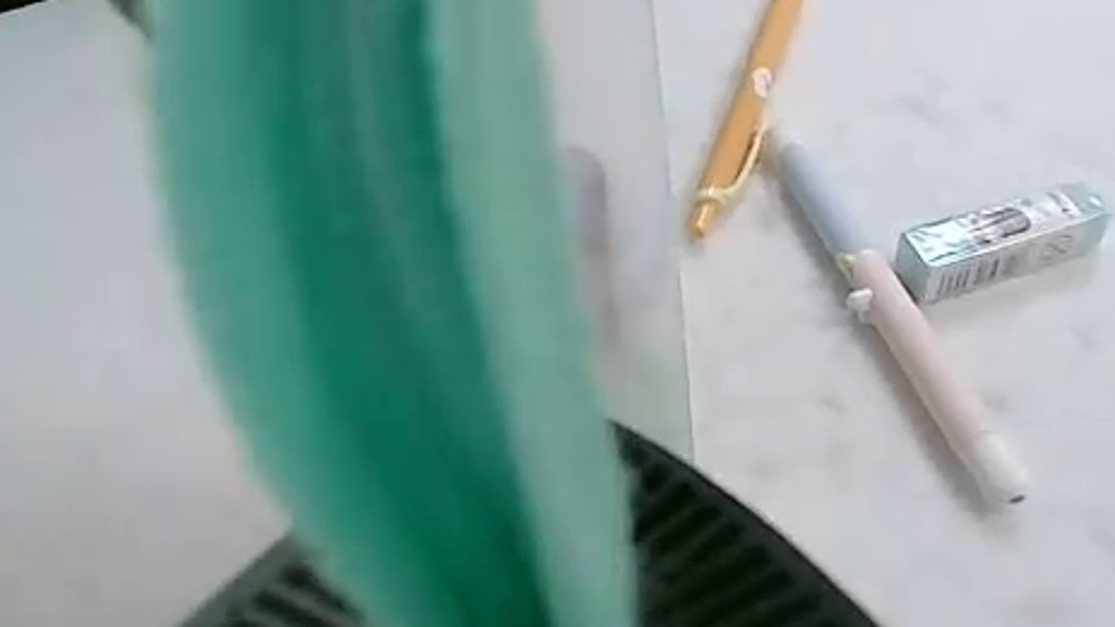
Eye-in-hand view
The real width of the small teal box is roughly 2.0cm.
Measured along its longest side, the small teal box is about 6.1cm.
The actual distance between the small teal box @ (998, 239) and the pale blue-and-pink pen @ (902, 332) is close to 4.1cm.
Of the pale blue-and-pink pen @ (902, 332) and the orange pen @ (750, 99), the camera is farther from the orange pen.
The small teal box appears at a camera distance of 30.4cm.
